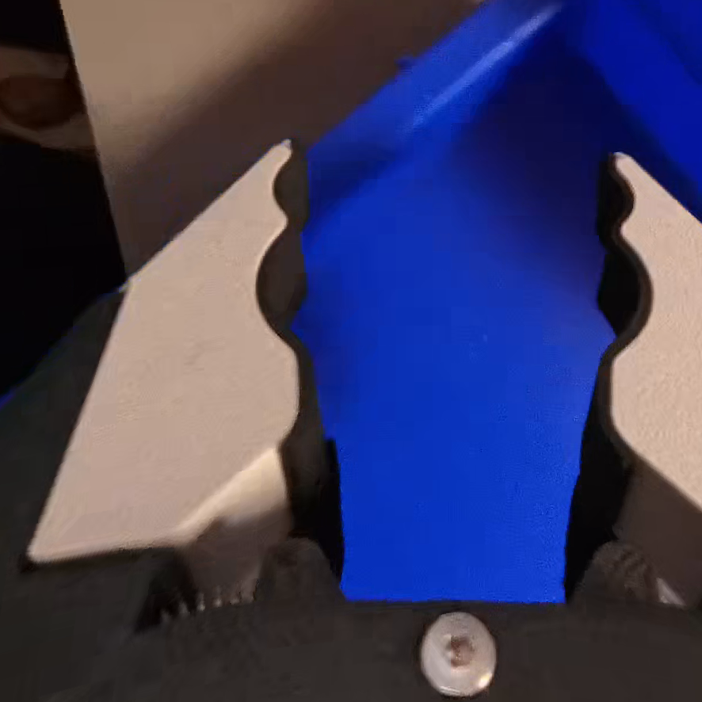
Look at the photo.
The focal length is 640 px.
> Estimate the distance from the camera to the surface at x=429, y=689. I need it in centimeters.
5.6
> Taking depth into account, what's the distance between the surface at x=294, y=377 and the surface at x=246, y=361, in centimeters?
0.7
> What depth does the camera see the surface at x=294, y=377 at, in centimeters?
8.4
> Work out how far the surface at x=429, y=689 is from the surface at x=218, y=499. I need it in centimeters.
2.9
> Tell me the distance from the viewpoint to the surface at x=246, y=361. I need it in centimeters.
8.7
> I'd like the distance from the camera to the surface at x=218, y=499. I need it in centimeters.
7.3
